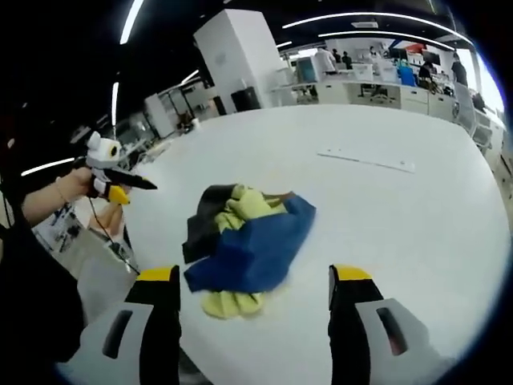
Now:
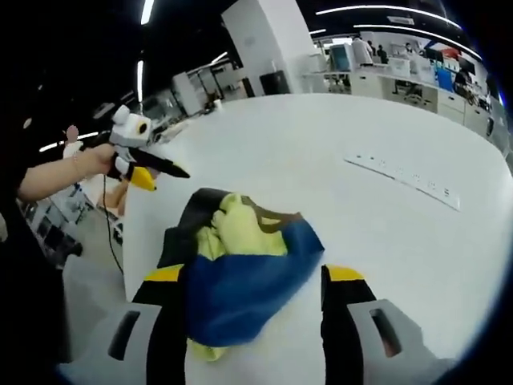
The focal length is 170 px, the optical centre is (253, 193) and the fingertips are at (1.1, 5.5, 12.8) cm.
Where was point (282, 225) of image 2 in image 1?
[281, 201]
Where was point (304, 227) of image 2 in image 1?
[298, 199]
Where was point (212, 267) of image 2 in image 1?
[238, 232]
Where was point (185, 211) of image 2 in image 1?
[200, 204]
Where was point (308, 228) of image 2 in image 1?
[301, 199]
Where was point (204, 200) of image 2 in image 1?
[216, 193]
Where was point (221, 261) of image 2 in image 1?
[246, 225]
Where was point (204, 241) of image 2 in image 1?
[224, 222]
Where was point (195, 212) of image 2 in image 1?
[209, 204]
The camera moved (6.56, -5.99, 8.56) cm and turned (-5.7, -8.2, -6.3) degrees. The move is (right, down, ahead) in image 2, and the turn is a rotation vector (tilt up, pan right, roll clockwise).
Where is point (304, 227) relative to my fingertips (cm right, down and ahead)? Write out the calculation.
In image 1: (298, 199)
Lens distortion: small
Corrected for the turn = (298, 199) rotated by (5.7, 8.2, 6.3) degrees = (325, 188)
Shift in y = 188 - 227 = -39 px
Pixels from centre = 188 - 193 = -5 px
Depth = (focal length * move down - pixels from centre * move ahead) / shift = (170 * (-5.99) - (-5) * 8.56) / (-39) = (-1018.3 - (-42.8)) / (-39) = -975.5 / (-39) = 25.0 cm
Right of the camera ~ 7.9 cm
Down from the camera ~ 5.3 cm
From the fingertips = (right, down, depth) - fingertips = (7.9, 5.3, 25.0) - (1.1, 5.5, 12.8) = (6.8, -0.2, 12.2) cm
Between the fingers? no
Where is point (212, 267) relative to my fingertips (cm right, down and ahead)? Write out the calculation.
In image 1: (238, 232)
Lens distortion: too large to triangulate
Estimated depth ~ 20.6 cm
Right of the camera ~ -5.5 cm
Down from the camera ~ 9.9 cm
From the fingertips = (right, down, depth) - fingertips = (-5.5, 9.9, 20.6) - (1.1, 5.5, 12.8) = (-6.6, 4.4, 7.8) cm
Between the fingers? no
